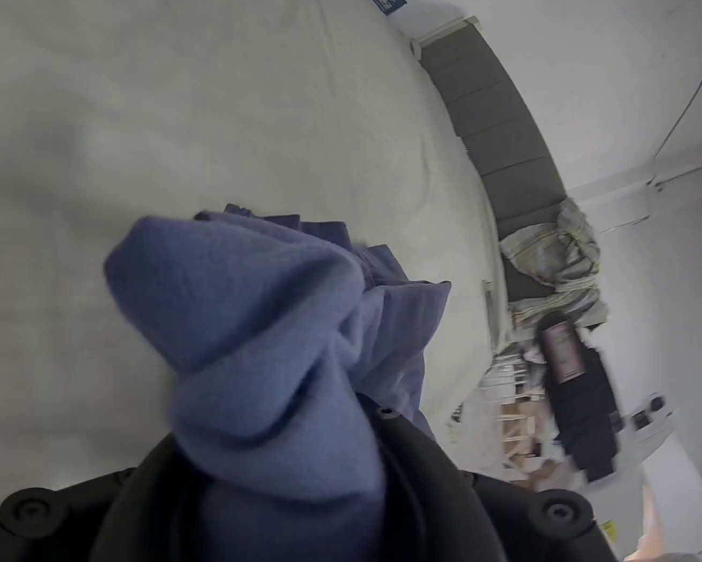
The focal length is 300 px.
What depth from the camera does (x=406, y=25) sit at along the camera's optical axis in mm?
947

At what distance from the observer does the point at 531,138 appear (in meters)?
0.821

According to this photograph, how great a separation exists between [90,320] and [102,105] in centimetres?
8.7

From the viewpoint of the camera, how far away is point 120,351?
8.2 centimetres

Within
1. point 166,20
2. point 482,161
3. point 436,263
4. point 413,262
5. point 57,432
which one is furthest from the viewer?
point 482,161

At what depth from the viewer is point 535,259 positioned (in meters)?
0.795

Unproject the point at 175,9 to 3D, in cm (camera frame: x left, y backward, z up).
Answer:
(9.6, -11.0, 16.4)

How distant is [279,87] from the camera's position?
186mm

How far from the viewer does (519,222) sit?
846 mm

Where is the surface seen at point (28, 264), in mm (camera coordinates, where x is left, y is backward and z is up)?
(98, -57, 3)

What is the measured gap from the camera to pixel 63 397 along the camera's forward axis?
6.2cm

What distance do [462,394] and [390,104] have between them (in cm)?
44.9

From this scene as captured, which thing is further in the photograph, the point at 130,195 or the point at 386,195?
the point at 386,195

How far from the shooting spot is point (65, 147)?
68 mm

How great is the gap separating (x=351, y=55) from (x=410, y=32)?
1.017 m

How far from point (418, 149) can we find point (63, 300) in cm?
50.5

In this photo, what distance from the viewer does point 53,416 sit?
0.057m

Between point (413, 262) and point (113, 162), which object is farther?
point (413, 262)

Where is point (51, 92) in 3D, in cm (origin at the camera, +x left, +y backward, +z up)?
(10.9, -5.9, 7.2)

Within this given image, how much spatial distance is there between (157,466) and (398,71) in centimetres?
72.1

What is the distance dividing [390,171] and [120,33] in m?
0.294

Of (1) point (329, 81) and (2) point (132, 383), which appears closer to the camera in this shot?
(2) point (132, 383)

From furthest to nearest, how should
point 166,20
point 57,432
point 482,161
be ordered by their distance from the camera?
point 482,161
point 166,20
point 57,432
